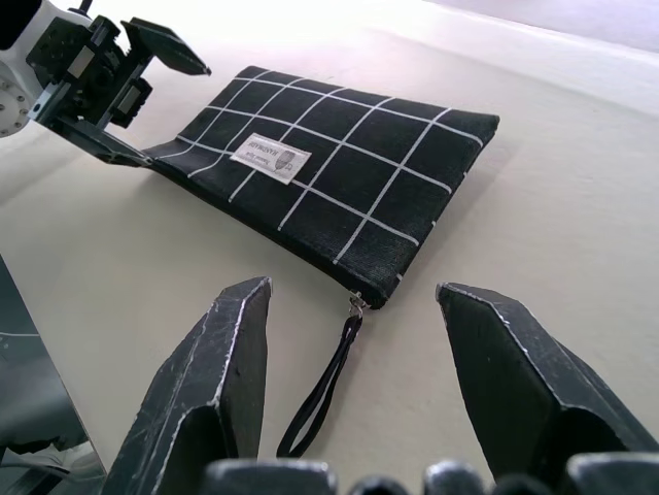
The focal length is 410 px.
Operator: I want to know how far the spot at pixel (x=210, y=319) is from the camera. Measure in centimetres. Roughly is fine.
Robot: 7 cm
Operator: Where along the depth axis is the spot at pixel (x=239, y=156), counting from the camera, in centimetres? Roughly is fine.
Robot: 27 cm
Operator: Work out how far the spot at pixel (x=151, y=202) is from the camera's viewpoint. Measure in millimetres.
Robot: 275 mm
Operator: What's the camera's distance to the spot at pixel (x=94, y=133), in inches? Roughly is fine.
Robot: 10 in
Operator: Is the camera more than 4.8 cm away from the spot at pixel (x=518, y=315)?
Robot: yes
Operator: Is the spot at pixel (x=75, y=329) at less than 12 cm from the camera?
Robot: no
